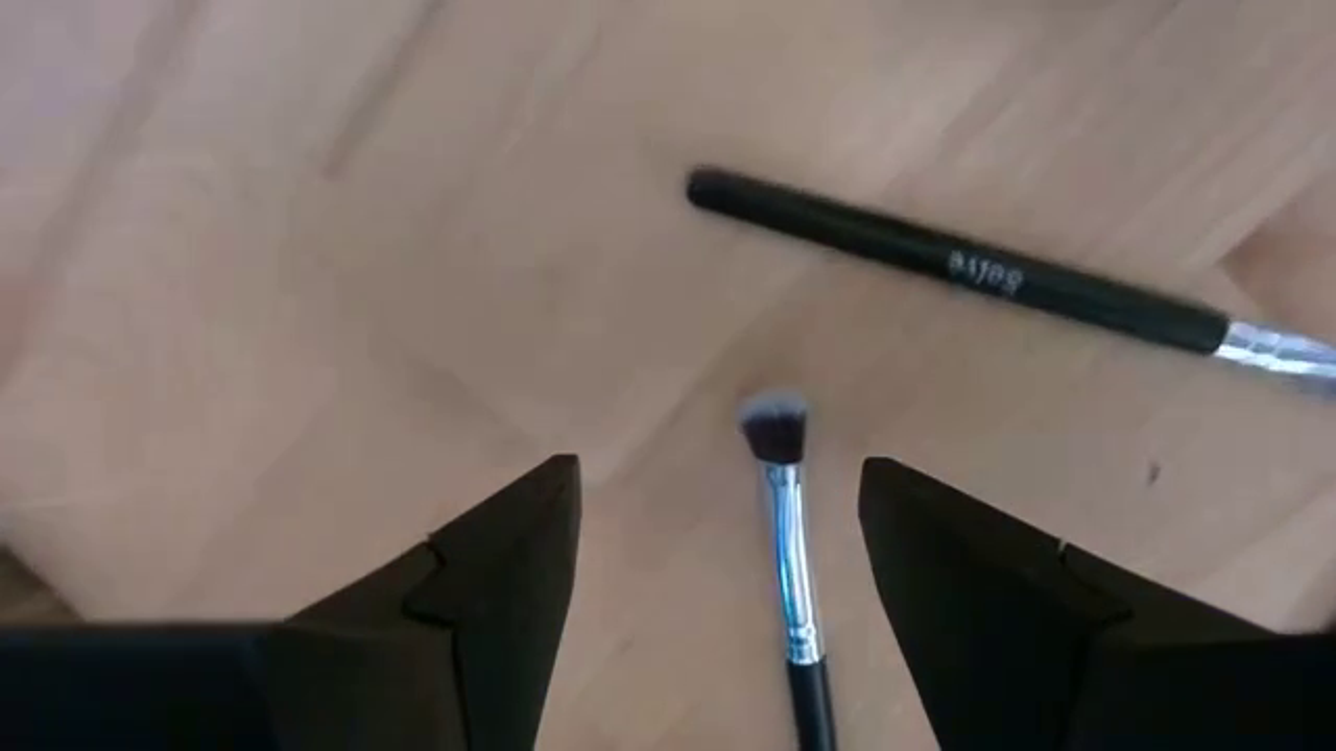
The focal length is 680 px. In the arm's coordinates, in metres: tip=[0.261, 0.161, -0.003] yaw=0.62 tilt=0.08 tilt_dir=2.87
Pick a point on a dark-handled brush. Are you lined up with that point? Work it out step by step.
Dark-handled brush: pixel (773, 418)
Going straight down, the gripper lands at: (728, 453)
Error right in the picture ≈ 0.007 m
Error up in the picture ≈ 0.007 m
Picture right, in the arm's axes = (cos(yaw), sin(yaw)) = (cos(0.62), sin(0.62)) = (0.814, 0.581)
Picture up, in the arm's axes = (-sin(yaw), cos(yaw)) = (-0.581, 0.814)
Move = error right × picture right + error up × picture up = 0.007 × (0.814, 0.581) + 0.007 × (-0.581, 0.814) = (0.002, 0.010) m
New position = tip + move = (0.261, 0.161) + (0.002, 0.010) = (0.263, 0.171) m
Distance to move = √(0.002² + 0.010²) = 0.010 m
Lined up (within 0.02 m)? 0.010 < 0.02, so yes
